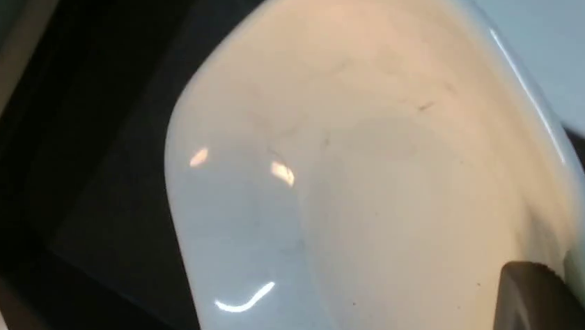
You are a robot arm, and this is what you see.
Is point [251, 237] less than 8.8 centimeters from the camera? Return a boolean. False
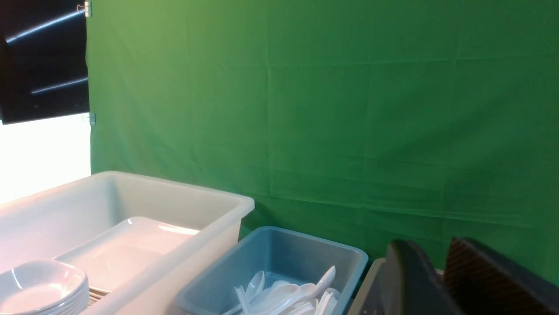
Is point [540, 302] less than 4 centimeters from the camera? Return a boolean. False
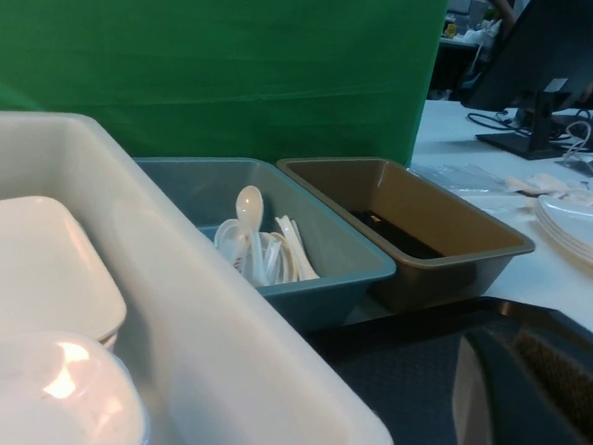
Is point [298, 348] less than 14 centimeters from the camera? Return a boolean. False
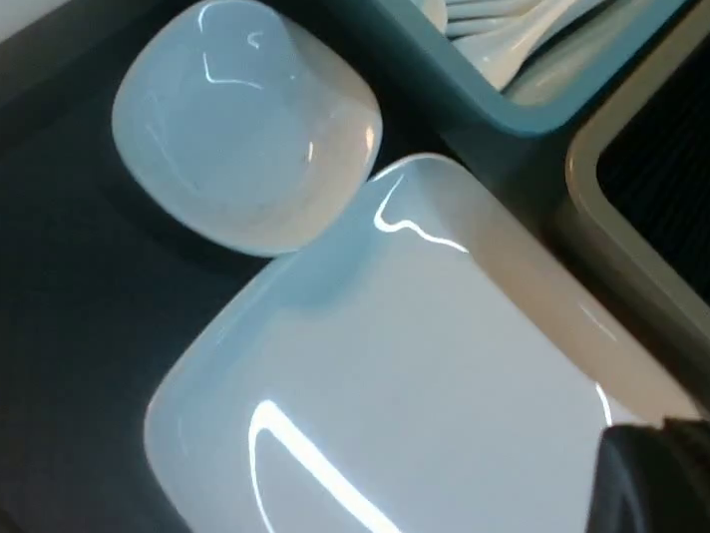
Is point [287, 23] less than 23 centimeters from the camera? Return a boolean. False
